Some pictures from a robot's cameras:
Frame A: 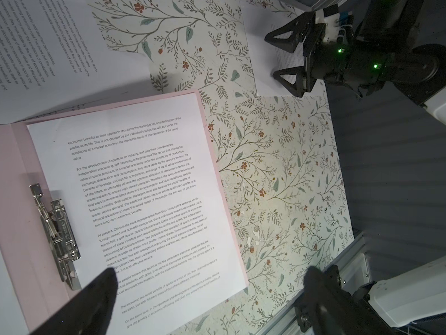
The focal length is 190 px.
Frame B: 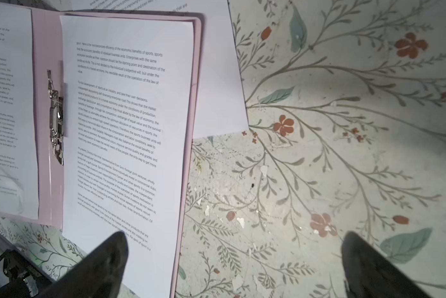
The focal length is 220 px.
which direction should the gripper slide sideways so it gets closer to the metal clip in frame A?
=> left
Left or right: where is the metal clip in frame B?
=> left
